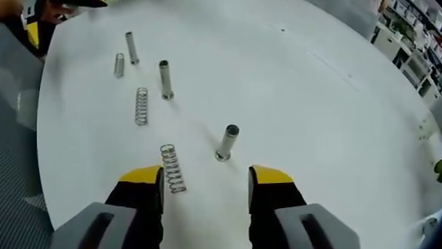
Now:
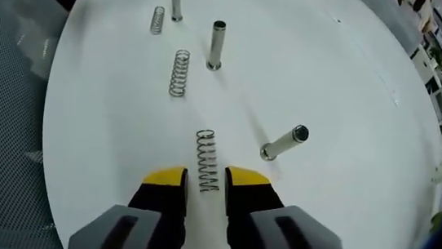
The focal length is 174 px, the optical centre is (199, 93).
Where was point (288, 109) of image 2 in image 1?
[235, 118]
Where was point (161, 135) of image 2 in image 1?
[134, 156]
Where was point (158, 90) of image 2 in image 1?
[127, 122]
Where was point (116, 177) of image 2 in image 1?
[104, 194]
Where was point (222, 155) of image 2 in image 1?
[184, 163]
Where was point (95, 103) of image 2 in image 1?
[78, 139]
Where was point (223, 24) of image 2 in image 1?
[166, 63]
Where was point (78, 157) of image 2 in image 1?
[72, 184]
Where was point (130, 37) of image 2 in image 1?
[98, 83]
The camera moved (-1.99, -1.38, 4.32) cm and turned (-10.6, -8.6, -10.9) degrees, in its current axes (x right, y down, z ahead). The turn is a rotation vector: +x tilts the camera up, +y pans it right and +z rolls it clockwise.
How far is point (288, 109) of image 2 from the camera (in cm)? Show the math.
Same point in image 1: (235, 118)
Lens distortion: too large to triangulate
Depth ≈ 16.6 cm
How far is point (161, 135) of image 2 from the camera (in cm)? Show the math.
Same point in image 1: (134, 156)
Lens distortion: too large to triangulate
Depth ≈ 14.9 cm
